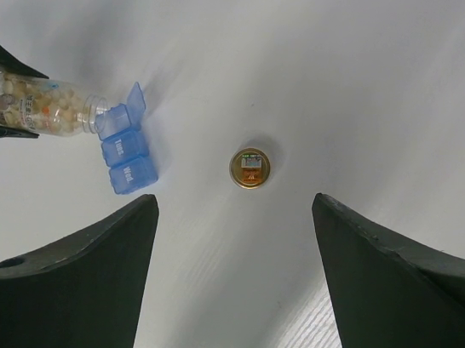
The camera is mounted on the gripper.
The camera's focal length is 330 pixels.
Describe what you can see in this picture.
A pale, plain surface is seen from above, with a small round amber-brown object near the middle. At the upper left are some blue translucent pieces and a clear container held in something black. Two dark gripper fingers reach in from the bottom corners.

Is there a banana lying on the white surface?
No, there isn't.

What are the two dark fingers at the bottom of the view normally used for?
They are normally used for gripping and picking up objects.

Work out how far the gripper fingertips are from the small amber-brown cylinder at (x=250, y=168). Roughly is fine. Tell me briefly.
About 154 mm straight-line.

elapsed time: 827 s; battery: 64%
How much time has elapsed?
827 seconds have elapsed.

